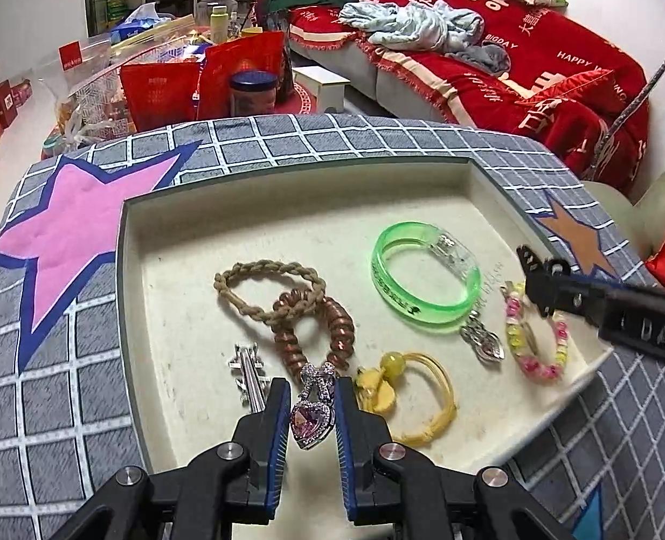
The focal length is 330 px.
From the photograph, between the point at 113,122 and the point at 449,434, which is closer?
the point at 449,434

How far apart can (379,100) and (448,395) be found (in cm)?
156.9

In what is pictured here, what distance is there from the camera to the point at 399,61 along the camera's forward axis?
118.6cm

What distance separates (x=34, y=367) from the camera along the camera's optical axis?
0.422 ft

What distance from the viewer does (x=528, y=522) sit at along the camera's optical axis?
0.150ft

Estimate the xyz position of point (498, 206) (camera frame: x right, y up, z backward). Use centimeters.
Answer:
(14.7, 5.9, -26.6)

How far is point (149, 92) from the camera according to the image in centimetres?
48.4

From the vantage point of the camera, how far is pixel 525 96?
43.27 inches

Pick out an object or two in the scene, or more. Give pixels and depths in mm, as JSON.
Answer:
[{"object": "shallow cream rectangular tray", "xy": [137, 279], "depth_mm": 171}]

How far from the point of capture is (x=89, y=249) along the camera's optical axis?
7.42 inches

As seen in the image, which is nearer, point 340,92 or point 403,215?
point 403,215

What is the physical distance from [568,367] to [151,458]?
0.263 metres

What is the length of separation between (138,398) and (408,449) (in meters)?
0.108

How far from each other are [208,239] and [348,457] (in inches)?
6.75

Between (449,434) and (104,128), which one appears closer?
(449,434)

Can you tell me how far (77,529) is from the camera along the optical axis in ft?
0.119

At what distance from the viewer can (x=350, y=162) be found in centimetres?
23.6

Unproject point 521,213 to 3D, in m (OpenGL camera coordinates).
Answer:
(0.159, 0.051, -0.245)
